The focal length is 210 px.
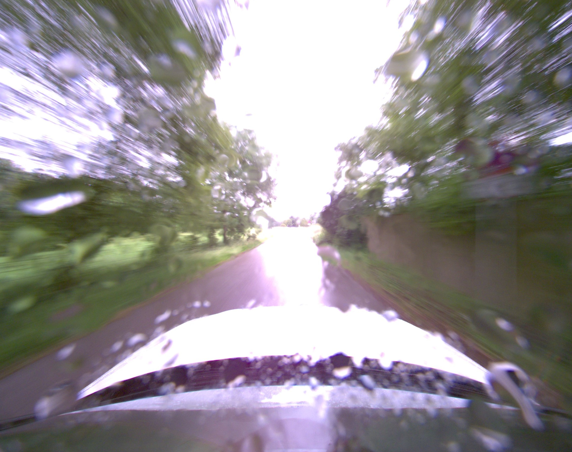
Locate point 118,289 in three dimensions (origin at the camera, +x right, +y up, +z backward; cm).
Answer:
(-384, -142, -479)

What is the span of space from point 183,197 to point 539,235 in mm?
10846

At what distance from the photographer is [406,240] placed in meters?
7.23

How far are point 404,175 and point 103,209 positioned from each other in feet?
36.3

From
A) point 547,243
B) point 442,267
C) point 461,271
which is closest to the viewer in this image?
point 547,243

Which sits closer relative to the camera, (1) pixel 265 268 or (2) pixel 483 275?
(2) pixel 483 275

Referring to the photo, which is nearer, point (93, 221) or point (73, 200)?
point (93, 221)

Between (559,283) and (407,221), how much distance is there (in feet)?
13.7

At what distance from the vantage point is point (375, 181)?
387 inches

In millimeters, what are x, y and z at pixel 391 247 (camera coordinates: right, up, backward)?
(3949, -885, -8324)

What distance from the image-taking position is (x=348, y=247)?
37.3ft

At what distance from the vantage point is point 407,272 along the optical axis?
20.9 feet

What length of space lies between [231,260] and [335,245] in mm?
6746

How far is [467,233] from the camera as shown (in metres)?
4.60

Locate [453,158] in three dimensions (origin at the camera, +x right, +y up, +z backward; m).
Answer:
(3.93, 1.57, -5.16)

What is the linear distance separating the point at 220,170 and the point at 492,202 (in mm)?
8034

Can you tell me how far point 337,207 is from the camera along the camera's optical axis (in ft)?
47.3

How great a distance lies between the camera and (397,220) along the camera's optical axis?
778cm

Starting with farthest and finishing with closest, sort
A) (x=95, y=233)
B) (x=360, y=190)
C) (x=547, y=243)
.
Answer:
(x=360, y=190) → (x=95, y=233) → (x=547, y=243)

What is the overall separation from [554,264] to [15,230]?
11580 mm

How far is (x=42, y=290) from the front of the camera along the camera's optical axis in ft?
17.6

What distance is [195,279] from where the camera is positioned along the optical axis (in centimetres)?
654

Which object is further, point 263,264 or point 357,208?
point 357,208
